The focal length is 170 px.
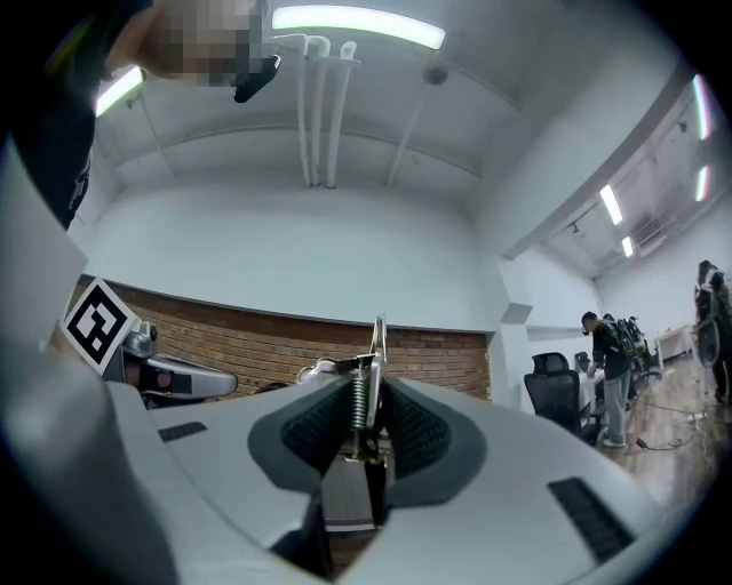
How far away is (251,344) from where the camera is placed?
3.364 ft

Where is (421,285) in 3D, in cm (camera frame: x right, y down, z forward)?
(43.0, -5.8, 135.7)

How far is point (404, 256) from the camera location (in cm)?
143.6

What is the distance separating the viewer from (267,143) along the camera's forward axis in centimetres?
133.7

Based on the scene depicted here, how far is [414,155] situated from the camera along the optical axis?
1.535m

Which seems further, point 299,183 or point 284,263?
point 299,183

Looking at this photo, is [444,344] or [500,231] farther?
[500,231]

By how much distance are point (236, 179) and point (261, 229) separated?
0.967 meters

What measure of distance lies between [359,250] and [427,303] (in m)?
0.678

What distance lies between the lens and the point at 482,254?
162.0 centimetres

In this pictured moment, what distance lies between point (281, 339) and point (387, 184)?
75.31 inches

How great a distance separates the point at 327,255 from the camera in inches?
50.63

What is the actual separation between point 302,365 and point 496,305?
1.666m

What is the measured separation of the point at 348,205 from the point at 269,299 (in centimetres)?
113.0

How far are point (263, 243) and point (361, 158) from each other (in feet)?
4.439

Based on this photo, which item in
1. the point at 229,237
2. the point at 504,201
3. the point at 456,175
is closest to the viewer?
the point at 229,237

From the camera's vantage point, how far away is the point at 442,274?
4.747ft

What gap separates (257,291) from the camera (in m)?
1.062

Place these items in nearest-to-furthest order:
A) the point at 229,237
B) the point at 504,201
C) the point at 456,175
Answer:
the point at 229,237
the point at 504,201
the point at 456,175

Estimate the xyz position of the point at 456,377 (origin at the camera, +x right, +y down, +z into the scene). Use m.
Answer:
(0.717, 0.692, 1.223)

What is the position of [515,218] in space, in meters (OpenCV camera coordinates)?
(1.398, -0.700, 1.273)

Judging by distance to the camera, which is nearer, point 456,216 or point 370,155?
point 370,155

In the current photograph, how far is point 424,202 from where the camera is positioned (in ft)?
6.077
